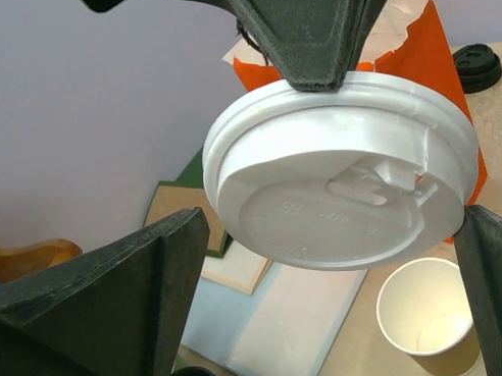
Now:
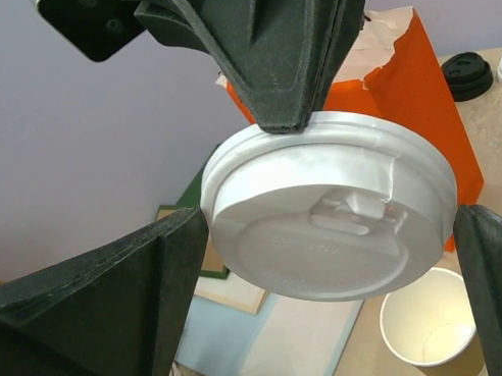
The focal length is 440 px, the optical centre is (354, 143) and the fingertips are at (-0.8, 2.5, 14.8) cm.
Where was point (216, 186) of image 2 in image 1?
[228, 145]
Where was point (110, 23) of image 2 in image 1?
out of view
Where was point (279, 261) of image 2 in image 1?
[285, 228]
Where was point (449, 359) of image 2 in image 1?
[444, 350]
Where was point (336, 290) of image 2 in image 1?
[342, 259]
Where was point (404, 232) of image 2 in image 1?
[428, 205]
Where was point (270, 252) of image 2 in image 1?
[278, 218]
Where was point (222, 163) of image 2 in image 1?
[240, 119]
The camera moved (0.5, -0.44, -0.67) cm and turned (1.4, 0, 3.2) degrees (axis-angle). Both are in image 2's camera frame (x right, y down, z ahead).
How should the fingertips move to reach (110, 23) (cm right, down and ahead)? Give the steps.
Same point in image 1: out of view, so can't triangulate
Estimated depth ≈ 21.9 cm
Right of the camera ≈ -12.3 cm
Down from the camera ≈ -6.0 cm
Offset = (right, down, depth) - fingertips = (-12.3, -6.0, 21.9) - (-0.8, 2.5, 14.8) = (-11.5, -8.5, 7.1) cm
Between the fingers? no
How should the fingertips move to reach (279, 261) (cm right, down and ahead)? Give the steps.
Same point in image 1: (285, 228)
Lens distortion: too large to triangulate
Estimated depth ≈ 14.4 cm
Right of the camera = (x - centre x) * depth / focal length = (279 - 354) * 14.4 / 440 = -2.5 cm
Down from the camera = (y - centre y) * depth / focal length = (261 - 143) * 14.4 / 440 = 3.9 cm
Offset = (right, down, depth) - fingertips = (-2.5, 3.9, 14.4) - (-0.8, 2.5, 14.8) = (-1.7, 1.4, -0.4) cm
Between the fingers? yes
